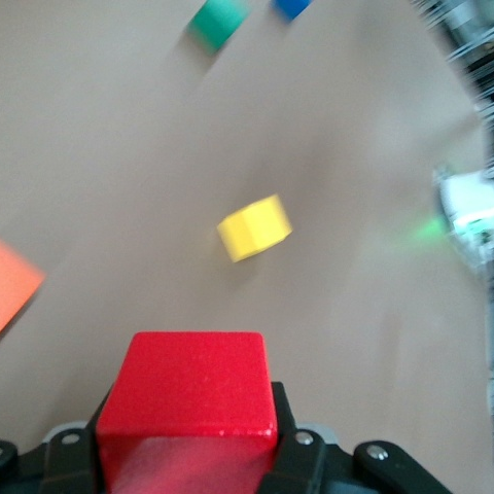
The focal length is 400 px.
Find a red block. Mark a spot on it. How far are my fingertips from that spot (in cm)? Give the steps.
Where the fingertips would meet: pixel (197, 402), depth ≈ 16.4 cm
Red block: pixel (189, 395), depth ≈ 11.1 cm
Forward = object depth − fingertip depth = 11.1 − 16.4 = -5.3 cm
Right of the fingertips ≈ 0.1 cm
Down from the fingertips ≈ -2.2 cm
Distance = √(forward² + right² + down²) = √((-5.3)² + 0.1² + (-2.2)²) = 5.7 cm
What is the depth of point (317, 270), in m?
0.570
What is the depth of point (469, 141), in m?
1.244
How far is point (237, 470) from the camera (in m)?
0.104
